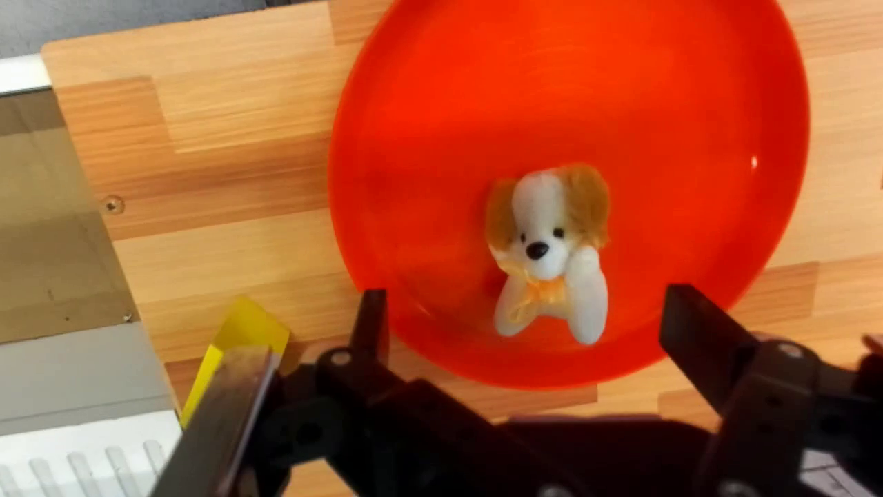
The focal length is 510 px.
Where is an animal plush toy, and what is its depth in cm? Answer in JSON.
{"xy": [548, 265], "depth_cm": 19.7}
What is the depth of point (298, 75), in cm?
19.8
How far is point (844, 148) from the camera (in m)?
0.214
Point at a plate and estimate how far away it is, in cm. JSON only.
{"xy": [428, 139], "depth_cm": 20.4}
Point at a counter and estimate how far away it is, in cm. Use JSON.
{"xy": [255, 256], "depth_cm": 22.3}
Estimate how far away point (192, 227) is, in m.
0.217
